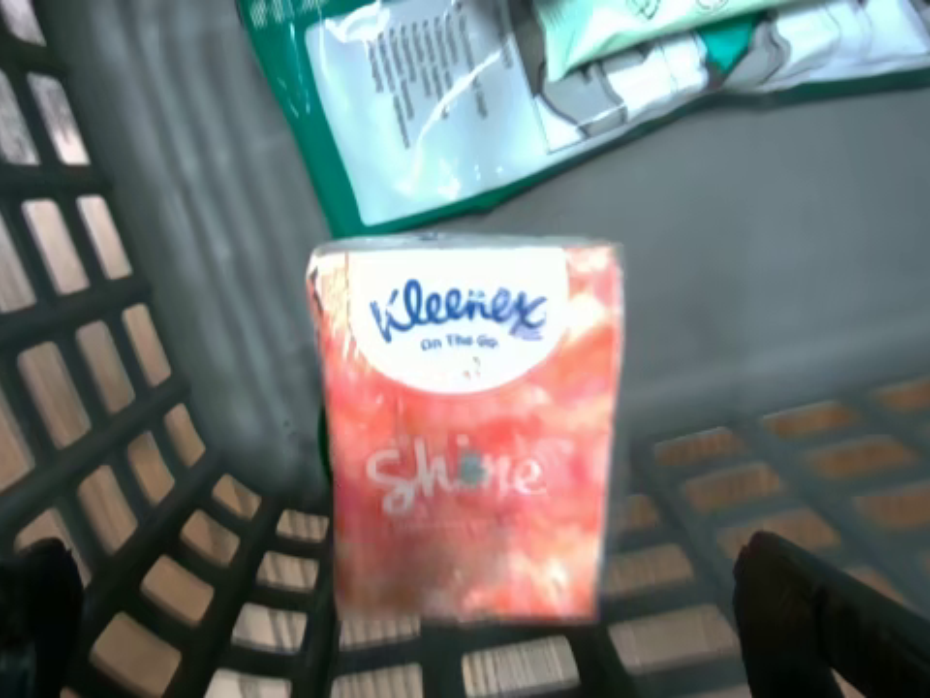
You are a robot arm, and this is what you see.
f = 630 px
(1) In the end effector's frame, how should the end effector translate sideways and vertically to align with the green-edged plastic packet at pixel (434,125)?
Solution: It's 8 mm to the right and 50 mm up in the gripper's frame.
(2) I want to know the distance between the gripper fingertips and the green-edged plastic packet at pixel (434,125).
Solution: 137 mm, roughly.
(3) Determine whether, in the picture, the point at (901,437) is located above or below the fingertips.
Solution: In the picture, the point at (901,437) is above the fingertips.
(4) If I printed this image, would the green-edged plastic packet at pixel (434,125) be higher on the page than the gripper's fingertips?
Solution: Yes.
